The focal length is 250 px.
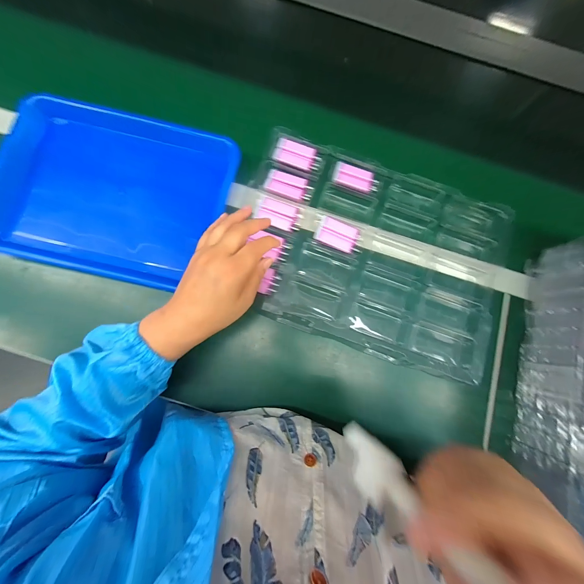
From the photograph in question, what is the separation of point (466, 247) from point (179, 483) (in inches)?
20.16

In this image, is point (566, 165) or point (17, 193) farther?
point (566, 165)

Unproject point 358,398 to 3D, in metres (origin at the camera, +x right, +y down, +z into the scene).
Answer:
(0.115, 0.183, 0.427)

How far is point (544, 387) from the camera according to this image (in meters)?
0.341

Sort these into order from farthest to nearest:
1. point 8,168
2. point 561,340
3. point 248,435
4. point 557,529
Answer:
1. point 8,168
2. point 561,340
3. point 248,435
4. point 557,529

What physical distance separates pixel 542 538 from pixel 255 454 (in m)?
0.195

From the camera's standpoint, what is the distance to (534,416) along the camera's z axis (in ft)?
1.119

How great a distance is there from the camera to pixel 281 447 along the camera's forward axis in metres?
0.255

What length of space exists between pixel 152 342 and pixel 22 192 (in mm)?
380

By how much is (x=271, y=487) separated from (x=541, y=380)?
15.31 inches

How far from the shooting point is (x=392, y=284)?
39.4 centimetres

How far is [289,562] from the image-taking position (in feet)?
0.586

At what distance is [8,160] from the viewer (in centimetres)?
37.1

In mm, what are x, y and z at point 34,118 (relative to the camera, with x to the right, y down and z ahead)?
(-397, -268, 384)

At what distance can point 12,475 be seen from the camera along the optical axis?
198 millimetres

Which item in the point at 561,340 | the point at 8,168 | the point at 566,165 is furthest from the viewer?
the point at 566,165

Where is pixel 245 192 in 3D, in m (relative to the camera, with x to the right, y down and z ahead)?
(-0.071, -0.153, 0.384)

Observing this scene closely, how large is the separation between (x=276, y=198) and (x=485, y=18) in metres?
1.759

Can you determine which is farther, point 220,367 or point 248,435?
point 220,367

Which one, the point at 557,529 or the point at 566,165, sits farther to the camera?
the point at 566,165

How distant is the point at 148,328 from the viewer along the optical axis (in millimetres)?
256

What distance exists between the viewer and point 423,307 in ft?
1.266

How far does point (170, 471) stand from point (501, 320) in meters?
0.483
